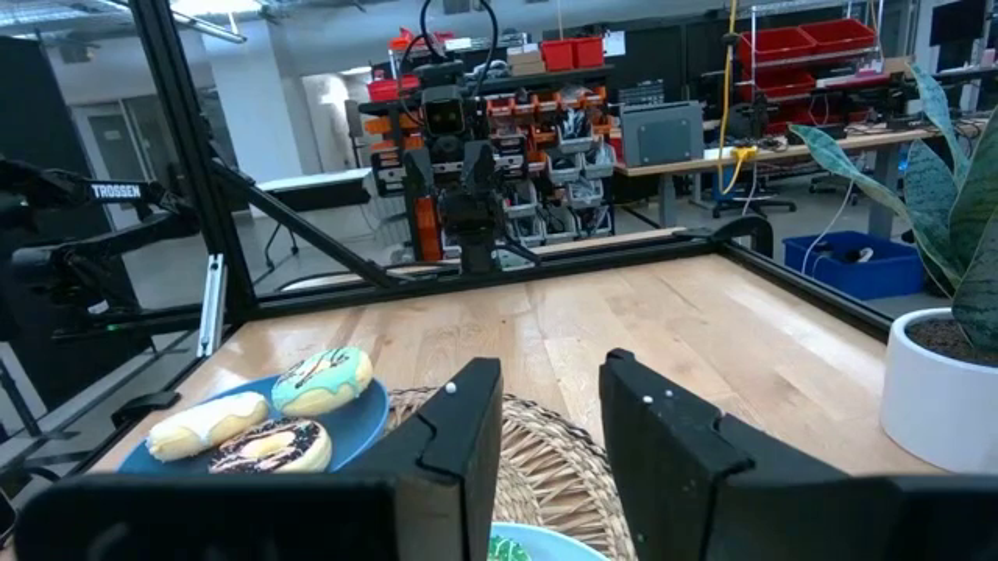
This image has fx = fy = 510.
Operator: How far must I translate sideways so my jaws align with the cream donut at (192, 430), in centimeters?
Robot: 23.8 cm to the left
Operator: How far must I translate sideways so my jaws align with the plant pot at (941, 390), in centimeters?
Robot: 25.3 cm to the right
Operator: If the hand keeps moving straight where it points, how far until the fingertips are level with the plant pot, in centimeters?
Robot: 16.6 cm
Operator: Which vertical adjustment, up or down in the camera picture, aims the jaws straight at the plant pot?
Robot: down
Operator: To have my jaws aim straight at the cream donut at (192, 430), which way in my camera view: up or down?
Robot: down
